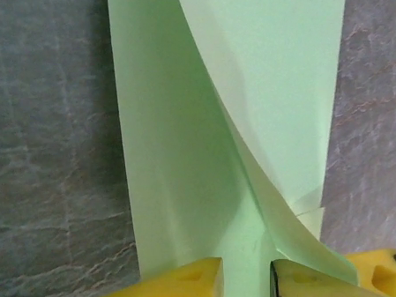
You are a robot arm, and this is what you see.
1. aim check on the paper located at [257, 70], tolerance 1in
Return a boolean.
False
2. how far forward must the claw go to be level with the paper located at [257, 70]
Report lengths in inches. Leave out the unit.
1.6
